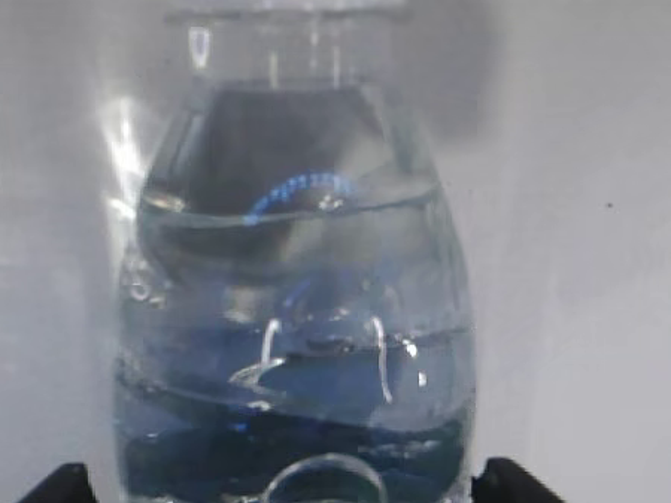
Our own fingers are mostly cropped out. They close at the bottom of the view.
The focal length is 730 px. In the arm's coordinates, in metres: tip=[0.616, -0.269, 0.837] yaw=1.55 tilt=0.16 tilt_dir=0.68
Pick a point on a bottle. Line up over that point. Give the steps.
Bottle: pixel (313, 241)
Where the gripper would land: (283, 482)
Gap right in the picture ≈ 0.010 m
Gap up in the picture ≈ 0.024 m
Picture right, in the arm's axes = (cos(yaw), sin(yaw)) = (cos(1.55), sin(1.55)) = (0.021, 1.000)
Picture up, in the arm's axes = (-sin(yaw), cos(yaw)) = (-1.000, 0.021)
Move = gap right × picture right + gap up × picture up = 0.010 × (0.021, 1.000) + 0.024 × (-1.000, 0.021) = (-0.024, 0.011) m
New position = tip + move = (0.616, -0.269) + (-0.024, 0.011) = (0.592, -0.258) m
Length of the move = √((-0.024)² + 0.011²) = 0.026 m
Lined up to begin with (within 0.02 m)? 0.026 ≥ 0.02, so no
